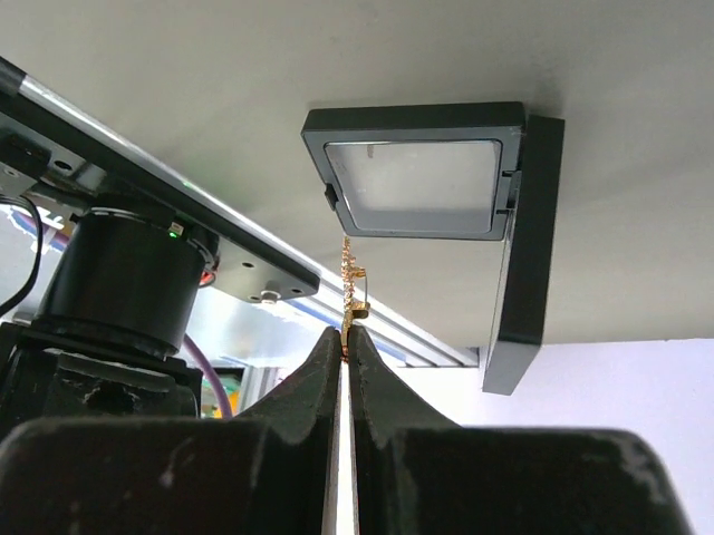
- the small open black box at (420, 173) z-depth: 15 cm
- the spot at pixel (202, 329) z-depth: 46 cm
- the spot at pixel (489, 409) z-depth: 38 cm
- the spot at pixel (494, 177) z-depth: 15 cm
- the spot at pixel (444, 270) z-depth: 24 cm
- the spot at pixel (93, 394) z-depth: 15 cm
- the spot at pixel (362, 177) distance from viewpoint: 16 cm
